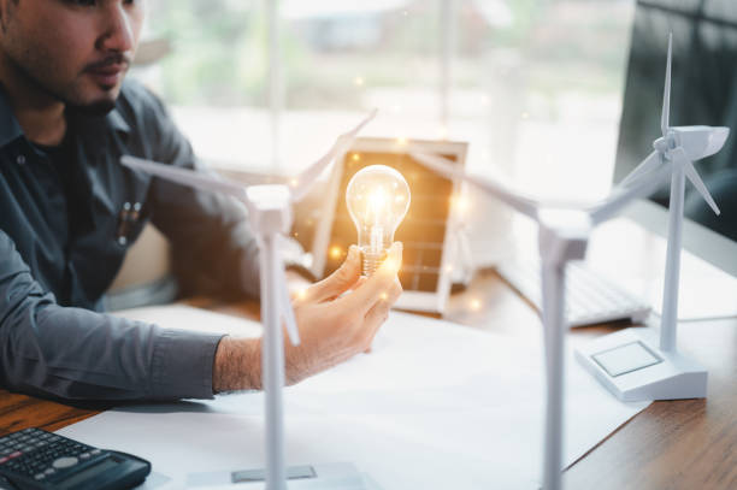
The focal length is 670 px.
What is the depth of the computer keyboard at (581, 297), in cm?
119.6
